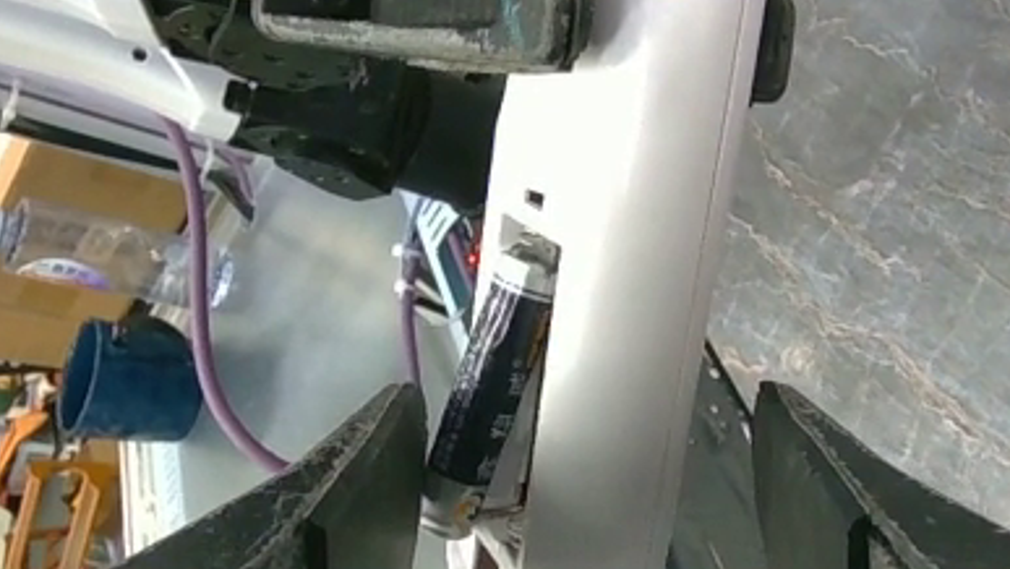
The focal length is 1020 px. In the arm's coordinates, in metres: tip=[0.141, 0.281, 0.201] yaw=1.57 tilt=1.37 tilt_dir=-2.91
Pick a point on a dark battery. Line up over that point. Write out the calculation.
Dark battery: at (491, 379)
Spot straight below the gripper: (585, 400)
Offset right in the picture ≈ -0.003 m
Offset up in the picture ≈ 0.001 m
Picture right, in the arm's axes = (cos(yaw), sin(yaw)) = (cos(1.57), sin(1.57)) = (0.001, 1.000)
Picture up, in the arm's axes = (-sin(yaw), cos(yaw)) = (-1.000, 0.001)
Move = offset right × picture right + offset up × picture up = -0.003 × (0.001, 1.000) + 0.001 × (-1.000, 0.001) = (-0.001, -0.003) m
New position = tip + move = (0.141, 0.281) + (-0.001, -0.003) = (0.140, 0.278) m
Distance to move = √((-0.001)² + (-0.003)²) = 0.003 m
Already lined up (within 0.02 m)? 0.003 < 0.02, so yes
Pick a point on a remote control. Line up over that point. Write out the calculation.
Remote control: at (661, 40)
Spot straight below the gripper: (585, 400)
Offset right in the picture ≈ 0.043 m
Offset up in the picture ≈ 0.029 m
Picture right, in the arm's axes = (cos(yaw), sin(yaw)) = (cos(1.57), sin(1.57)) = (0.001, 1.000)
Picture up, in the arm's axes = (-sin(yaw), cos(yaw)) = (-1.000, 0.001)
Move = offset right × picture right + offset up × picture up = 0.043 × (0.001, 1.000) + 0.029 × (-1.000, 0.001) = (-0.029, 0.043) m
New position = tip + move = (0.141, 0.281) + (-0.029, 0.043) = (0.112, 0.324) m
Distance to move = √((-0.029)² + 0.043²) = 0.052 m
Already lined up (within 0.02 m)? 0.052 ≥ 0.02, so no
